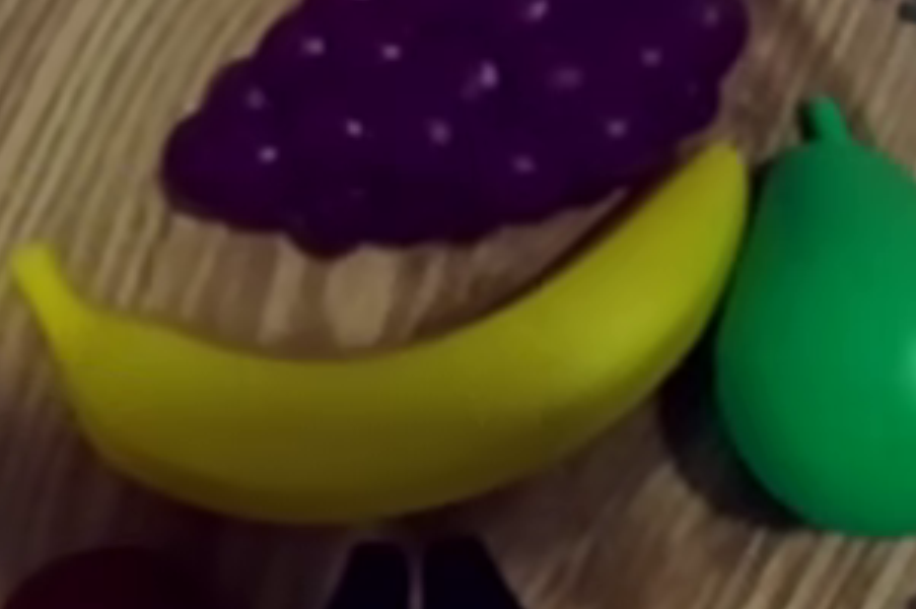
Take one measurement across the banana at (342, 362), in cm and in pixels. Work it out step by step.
True size ≈ 13.9 cm
Edge pixels: (72, 402), (713, 308)
Apparent size = √((713 − 72)² + (402 − 308)²) = 648 px
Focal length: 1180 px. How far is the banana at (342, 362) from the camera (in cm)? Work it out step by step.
Depth = focal length × true size ÷ apparent size = 1180 × 13.9 ÷ 648 = 25.3 cm
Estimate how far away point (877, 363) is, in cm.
21.2
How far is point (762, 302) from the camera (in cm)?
23.0
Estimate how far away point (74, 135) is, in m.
0.274
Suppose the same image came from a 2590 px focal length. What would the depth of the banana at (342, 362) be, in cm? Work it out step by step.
Depth = focal length × true size ÷ apparent size = 2590 × 13.9 ÷ 648 = 55.6 cm
